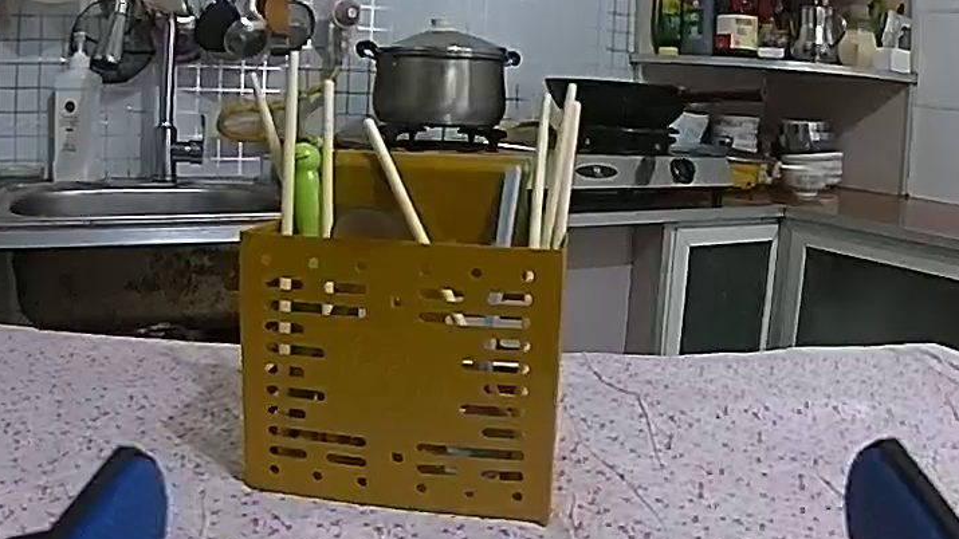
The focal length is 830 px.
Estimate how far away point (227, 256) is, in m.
1.184
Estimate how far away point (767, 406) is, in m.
0.509
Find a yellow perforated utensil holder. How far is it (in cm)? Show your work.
Position in the image: (399, 374)
Edge pixels: (242, 362), (556, 387)
Size in pixels = √((556 - 242)² + (387 - 362)²) = 315 px
Actual size ≈ 15.2 cm
Distance = focal length · actual size / size in pixels = 830 · 15.2 / 315 = 40.1 cm
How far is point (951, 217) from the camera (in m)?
1.599
